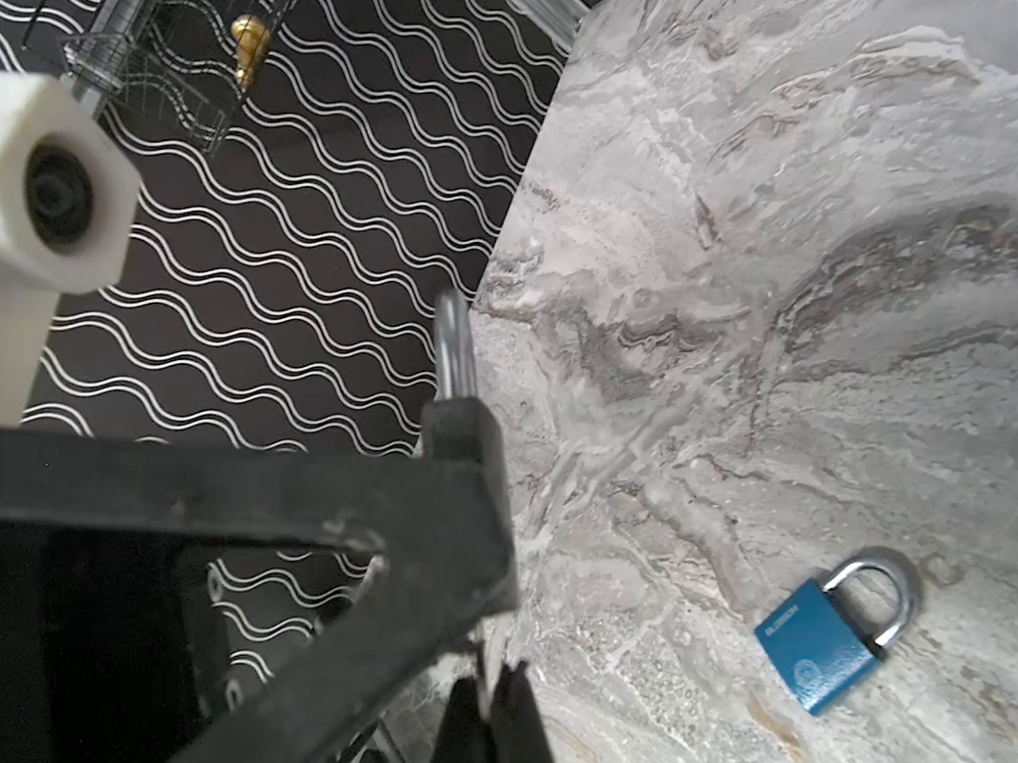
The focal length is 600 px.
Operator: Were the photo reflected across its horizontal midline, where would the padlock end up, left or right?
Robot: Right
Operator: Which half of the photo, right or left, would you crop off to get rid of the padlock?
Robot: Right
